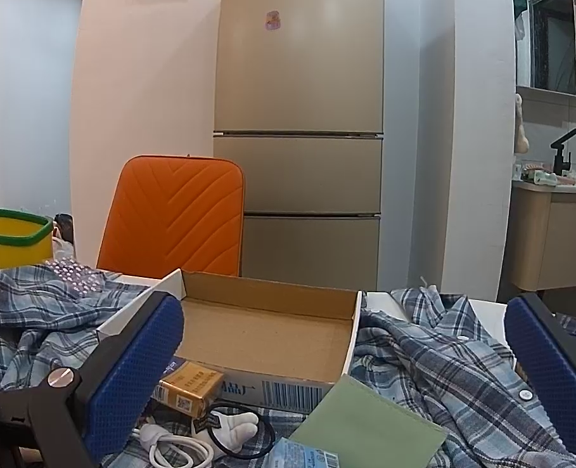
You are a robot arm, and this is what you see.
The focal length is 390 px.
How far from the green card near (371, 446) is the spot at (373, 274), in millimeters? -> ~1016 mm
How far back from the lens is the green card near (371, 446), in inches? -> Its depth is about 9 in.
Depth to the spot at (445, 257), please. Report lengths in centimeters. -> 128 cm, roughly.
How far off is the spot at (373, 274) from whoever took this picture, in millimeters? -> The camera is 1231 mm from the spot at (373, 274).
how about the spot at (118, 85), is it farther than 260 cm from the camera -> No.
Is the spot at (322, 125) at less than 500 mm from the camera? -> No.
